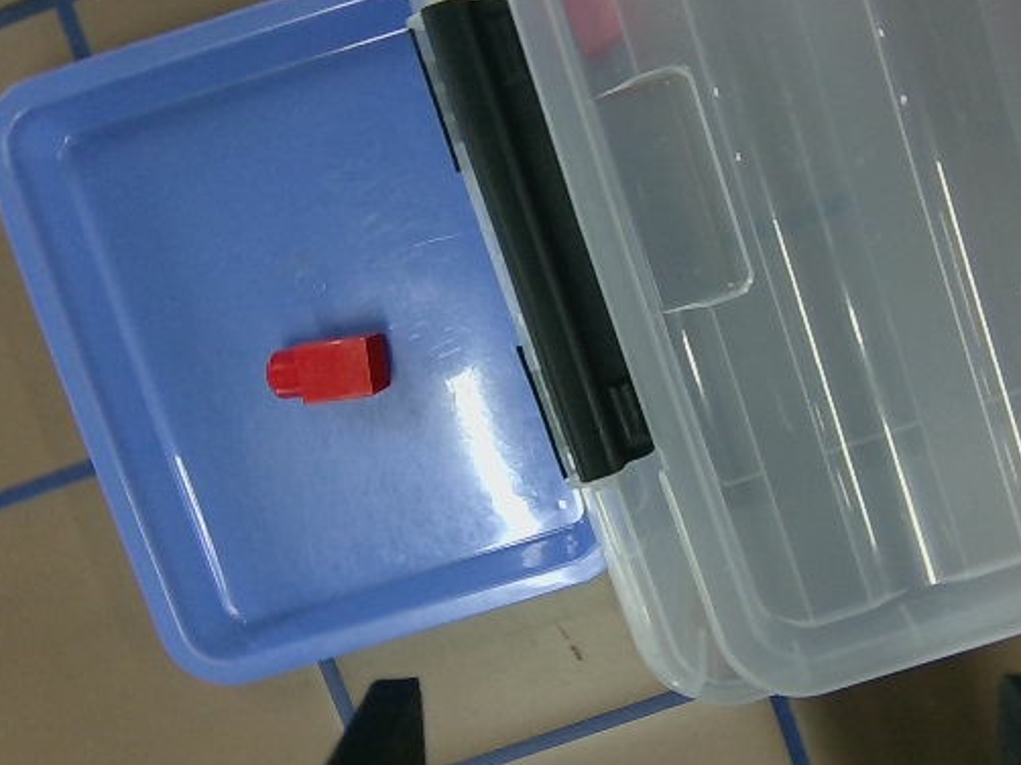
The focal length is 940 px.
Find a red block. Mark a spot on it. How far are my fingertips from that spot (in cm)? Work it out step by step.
Where the fingertips would meet: pixel (714, 687), depth ~ 16.0 cm
Red block: pixel (322, 371), depth ~ 48.9 cm
Forward = object depth - fingertip depth = 48.9 - 16.0 = 32.9 cm
Right of the fingertips ~ -18.0 cm
Down from the fingertips ~ -4.5 cm
Total distance = sqrt(forward**2 + right**2 + down**2) = sqrt(32.9**2 + (-18.0)**2 + (-4.5)**2) = 37.8 cm
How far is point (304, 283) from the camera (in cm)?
51.3
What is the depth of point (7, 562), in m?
0.534
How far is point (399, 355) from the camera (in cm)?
51.8
